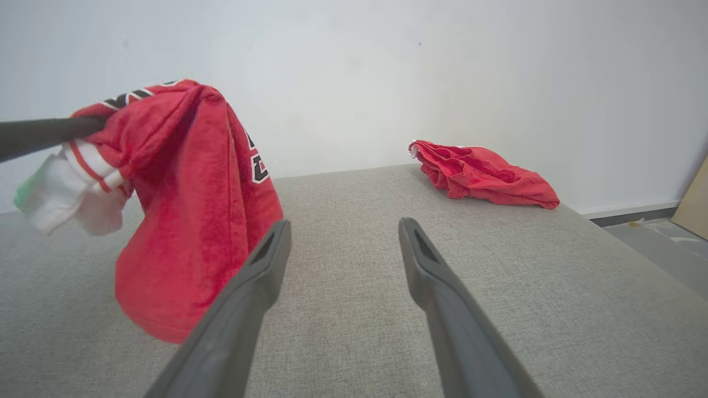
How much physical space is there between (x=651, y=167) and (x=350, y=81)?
0.875m

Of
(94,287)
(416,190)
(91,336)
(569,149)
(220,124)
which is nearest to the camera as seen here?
(220,124)

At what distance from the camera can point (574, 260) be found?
0.255m

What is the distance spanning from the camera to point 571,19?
0.546 m

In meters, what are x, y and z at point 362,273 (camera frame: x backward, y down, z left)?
(-0.251, 0.050, -0.007)

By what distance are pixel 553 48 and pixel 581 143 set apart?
9.95 inches

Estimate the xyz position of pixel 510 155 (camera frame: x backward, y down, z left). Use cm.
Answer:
(-67.1, -16.0, -38.7)

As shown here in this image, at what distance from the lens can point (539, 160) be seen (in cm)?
68.4

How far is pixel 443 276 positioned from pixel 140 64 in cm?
68.6

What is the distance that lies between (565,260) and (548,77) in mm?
543

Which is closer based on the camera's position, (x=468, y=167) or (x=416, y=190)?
(x=468, y=167)

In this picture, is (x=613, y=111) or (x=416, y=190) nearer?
(x=416, y=190)

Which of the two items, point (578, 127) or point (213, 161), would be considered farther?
point (578, 127)

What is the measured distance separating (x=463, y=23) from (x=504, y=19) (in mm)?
88

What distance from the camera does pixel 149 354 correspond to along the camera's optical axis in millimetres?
195

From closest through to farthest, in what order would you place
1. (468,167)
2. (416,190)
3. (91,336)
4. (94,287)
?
(91,336), (94,287), (468,167), (416,190)

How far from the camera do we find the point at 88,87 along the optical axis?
509 mm

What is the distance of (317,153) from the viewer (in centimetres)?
62.3

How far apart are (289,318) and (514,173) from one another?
0.315 metres

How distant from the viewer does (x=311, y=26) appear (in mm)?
511

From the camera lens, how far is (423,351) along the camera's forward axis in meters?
0.190

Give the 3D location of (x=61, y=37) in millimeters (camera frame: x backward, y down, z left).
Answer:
(-467, -339, 549)

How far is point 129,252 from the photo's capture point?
19.7 centimetres
